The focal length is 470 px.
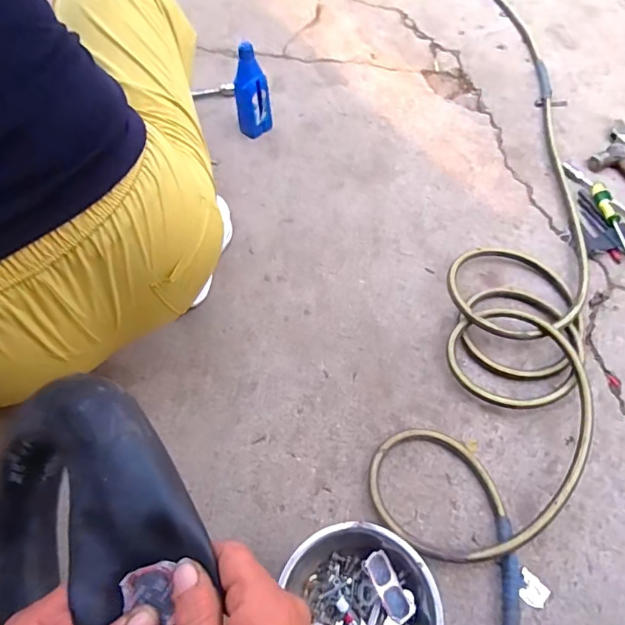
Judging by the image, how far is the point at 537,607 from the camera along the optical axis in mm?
579

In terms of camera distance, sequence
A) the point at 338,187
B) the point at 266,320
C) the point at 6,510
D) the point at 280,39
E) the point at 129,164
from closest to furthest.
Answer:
the point at 6,510 → the point at 129,164 → the point at 266,320 → the point at 338,187 → the point at 280,39

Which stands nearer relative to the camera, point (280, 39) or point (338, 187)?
point (338, 187)

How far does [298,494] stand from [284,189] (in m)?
0.588

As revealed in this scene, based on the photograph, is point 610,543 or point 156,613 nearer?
point 156,613

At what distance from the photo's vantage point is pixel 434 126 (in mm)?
1063

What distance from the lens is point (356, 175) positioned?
98.9 centimetres

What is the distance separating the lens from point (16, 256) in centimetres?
43.0

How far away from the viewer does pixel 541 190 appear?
3.102 feet

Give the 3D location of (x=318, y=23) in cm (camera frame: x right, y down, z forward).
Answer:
(1.5, -77.5, 128.7)

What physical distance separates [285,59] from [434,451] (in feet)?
3.357

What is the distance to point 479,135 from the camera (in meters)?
1.040

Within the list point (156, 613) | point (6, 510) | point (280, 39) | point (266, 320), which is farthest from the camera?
point (280, 39)

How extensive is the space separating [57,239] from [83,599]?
314 millimetres

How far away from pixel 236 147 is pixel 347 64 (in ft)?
1.346

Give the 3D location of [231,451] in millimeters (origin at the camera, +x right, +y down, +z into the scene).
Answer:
(-116, 198, 676)

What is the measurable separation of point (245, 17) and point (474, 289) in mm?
1013

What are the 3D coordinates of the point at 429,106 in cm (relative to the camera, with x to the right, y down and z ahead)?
(26.9, -47.4, 109.8)

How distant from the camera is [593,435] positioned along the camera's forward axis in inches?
26.91

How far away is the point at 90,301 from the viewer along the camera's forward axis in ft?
1.627

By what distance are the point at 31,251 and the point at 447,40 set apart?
1198mm

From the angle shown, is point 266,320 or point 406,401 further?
point 266,320

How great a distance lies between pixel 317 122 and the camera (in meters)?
1.090
